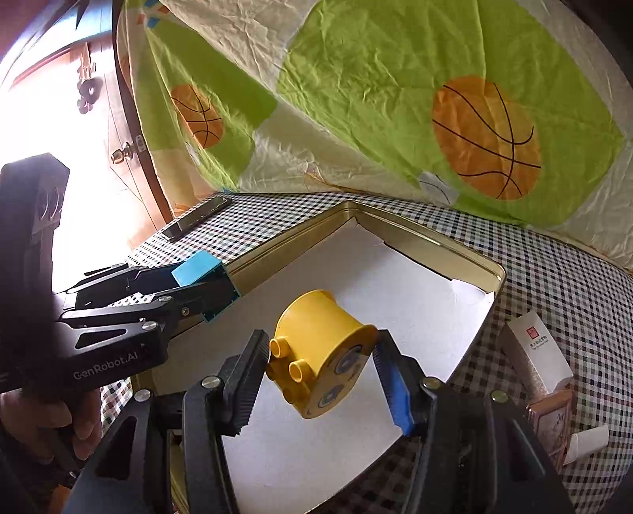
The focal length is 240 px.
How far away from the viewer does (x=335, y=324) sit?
0.09m

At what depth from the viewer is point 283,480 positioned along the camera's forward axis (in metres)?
0.11

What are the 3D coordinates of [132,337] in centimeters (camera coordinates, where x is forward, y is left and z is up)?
(7.3, 7.4, -2.6)

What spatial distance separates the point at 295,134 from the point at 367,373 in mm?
364

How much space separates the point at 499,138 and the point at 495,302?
8.37 inches

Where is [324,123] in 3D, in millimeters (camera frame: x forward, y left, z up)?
(315, -8, 223)

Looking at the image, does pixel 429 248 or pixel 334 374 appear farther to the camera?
pixel 429 248

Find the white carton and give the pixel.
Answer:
[534,352]

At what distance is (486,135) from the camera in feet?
0.68

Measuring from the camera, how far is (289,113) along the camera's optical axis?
331mm

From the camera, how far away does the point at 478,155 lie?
23.0 centimetres

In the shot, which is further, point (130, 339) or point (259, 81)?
point (259, 81)

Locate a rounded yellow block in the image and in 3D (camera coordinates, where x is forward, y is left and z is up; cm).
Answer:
[323,356], at (8.8, -0.1, -3.2)

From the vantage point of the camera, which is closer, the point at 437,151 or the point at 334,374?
the point at 334,374

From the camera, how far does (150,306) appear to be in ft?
0.32

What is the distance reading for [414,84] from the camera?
210mm

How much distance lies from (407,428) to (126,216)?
1.18 meters

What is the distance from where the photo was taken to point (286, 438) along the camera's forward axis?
5.29 inches

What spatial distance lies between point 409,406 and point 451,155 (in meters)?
0.30
